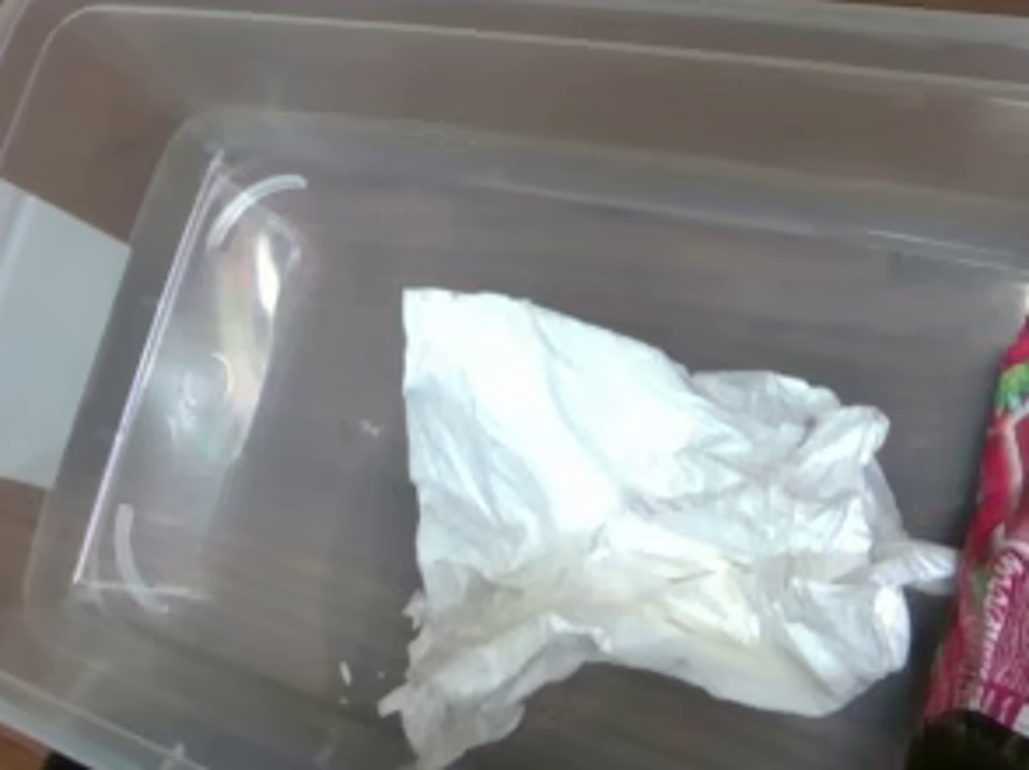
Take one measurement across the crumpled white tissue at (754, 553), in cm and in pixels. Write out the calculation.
True span ≈ 12.3 cm
Opposite edges: (417, 533), (952, 565)
Span in the image = √((952 − 417)² + (565 − 533)²) = 536 px
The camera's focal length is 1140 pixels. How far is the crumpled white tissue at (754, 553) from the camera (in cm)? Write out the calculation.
Distance = focal length × true span / span in the image = 1140 × 12.3 / 536 = 26.2 cm
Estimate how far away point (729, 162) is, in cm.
30.1
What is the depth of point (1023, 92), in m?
0.21
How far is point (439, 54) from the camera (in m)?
0.28
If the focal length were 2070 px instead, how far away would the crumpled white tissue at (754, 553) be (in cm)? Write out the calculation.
Distance = focal length × true span / span in the image = 2070 × 12.3 / 536 = 47.5 cm
